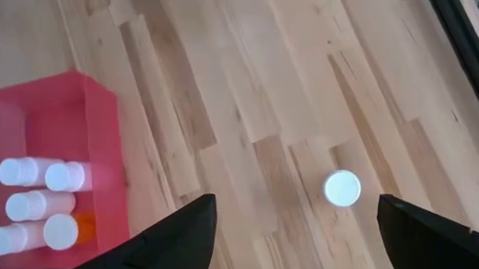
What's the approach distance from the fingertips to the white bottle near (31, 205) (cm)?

24 cm

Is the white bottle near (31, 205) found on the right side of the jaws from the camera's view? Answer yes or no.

no

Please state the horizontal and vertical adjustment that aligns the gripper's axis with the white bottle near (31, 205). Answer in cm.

left 32 cm; down 14 cm

